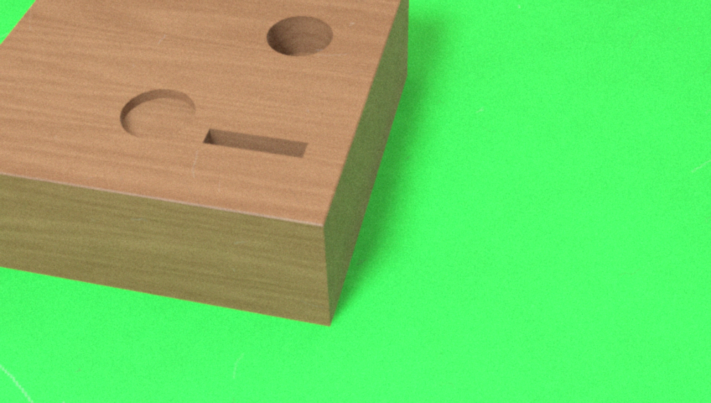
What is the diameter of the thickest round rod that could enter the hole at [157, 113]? 0.028 metres.
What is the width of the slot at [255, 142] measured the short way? 0.008 metres.
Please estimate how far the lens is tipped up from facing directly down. 43°.
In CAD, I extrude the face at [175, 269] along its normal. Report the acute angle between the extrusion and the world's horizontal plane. 0°.
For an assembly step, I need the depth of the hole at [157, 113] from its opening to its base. 0.005 metres.
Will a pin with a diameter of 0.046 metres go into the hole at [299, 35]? Nope.
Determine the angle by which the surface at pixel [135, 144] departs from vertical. 90°.
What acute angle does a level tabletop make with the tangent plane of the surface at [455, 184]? 0°.
